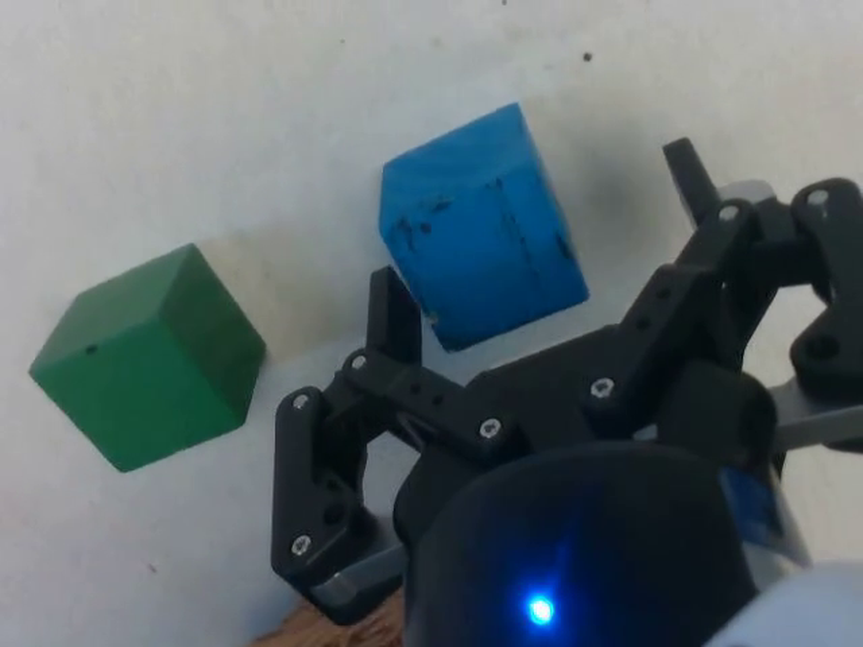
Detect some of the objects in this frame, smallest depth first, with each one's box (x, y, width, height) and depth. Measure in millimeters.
blue cube: [379, 104, 209, 246]; 235 mm
green cube: [30, 245, 234, 227]; 259 mm

